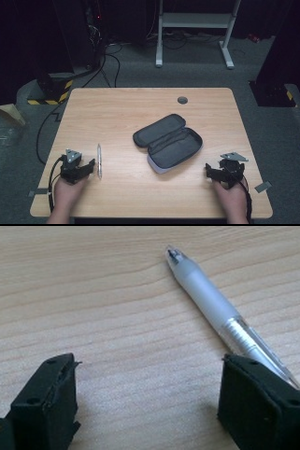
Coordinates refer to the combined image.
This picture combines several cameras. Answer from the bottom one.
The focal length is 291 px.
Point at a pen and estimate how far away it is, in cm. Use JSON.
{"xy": [210, 305], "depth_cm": 12.7}
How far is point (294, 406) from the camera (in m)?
0.07
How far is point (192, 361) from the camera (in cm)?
11.9
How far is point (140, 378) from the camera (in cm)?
11.6
